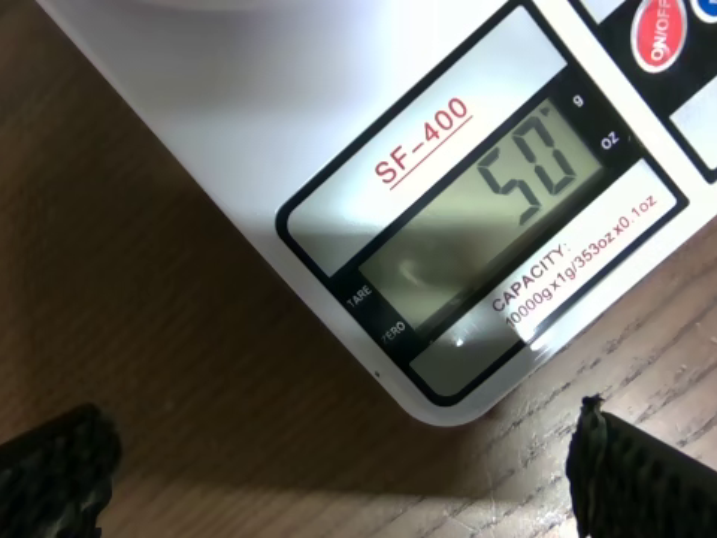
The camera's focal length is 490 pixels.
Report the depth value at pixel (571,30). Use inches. Somewhere near 3.8 in.
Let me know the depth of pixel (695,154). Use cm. Somewhere near 10.1 cm.
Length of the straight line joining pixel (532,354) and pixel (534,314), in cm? About 0.9 cm, straight-line.
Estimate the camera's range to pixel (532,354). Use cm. 10.4 cm, roughly.
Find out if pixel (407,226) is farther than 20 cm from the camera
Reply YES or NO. NO.
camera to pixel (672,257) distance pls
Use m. It's about 0.118 m away.
